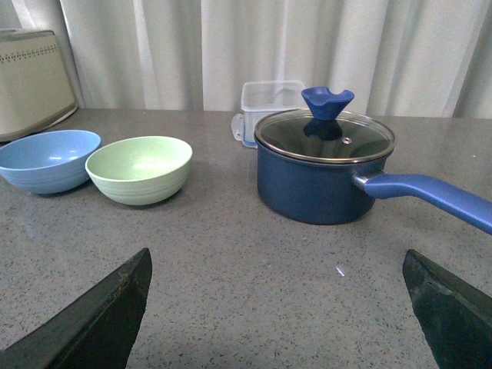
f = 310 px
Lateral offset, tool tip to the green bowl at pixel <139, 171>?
left by 0.166 meters
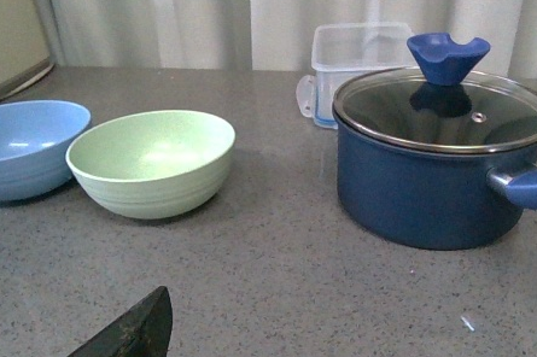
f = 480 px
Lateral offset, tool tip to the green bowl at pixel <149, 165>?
left by 0.168 meters
